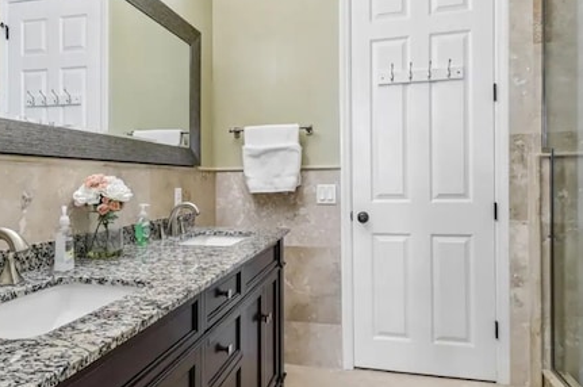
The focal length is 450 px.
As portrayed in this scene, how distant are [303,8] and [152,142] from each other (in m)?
1.25

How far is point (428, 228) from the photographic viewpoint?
8.25 feet

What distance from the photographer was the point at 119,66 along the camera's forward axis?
177cm

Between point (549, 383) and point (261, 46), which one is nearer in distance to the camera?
point (549, 383)

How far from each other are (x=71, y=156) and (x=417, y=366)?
2.09m

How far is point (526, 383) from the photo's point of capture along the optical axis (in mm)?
2443

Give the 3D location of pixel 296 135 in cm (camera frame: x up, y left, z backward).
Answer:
(32, -3, -253)

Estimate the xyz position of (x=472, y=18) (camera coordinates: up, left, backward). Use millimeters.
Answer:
(923, -947, -2423)

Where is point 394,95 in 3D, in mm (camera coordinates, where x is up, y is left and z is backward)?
(542, -561, -2525)

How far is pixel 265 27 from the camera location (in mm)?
2670

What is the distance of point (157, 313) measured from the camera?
92cm

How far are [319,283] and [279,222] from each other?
0.42 metres

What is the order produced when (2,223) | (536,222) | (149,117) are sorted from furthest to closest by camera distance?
(536,222), (149,117), (2,223)

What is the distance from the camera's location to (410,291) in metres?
2.55

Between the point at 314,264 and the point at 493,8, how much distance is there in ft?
5.48

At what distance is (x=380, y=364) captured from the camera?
2603 millimetres

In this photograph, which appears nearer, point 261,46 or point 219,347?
point 219,347

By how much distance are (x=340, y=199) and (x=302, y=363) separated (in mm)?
980

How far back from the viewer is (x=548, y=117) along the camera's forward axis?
2.34 metres

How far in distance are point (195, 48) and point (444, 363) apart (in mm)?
2205

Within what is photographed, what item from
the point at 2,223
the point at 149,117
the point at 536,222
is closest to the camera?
the point at 2,223

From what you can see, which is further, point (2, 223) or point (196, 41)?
point (196, 41)

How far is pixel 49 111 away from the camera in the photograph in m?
1.37
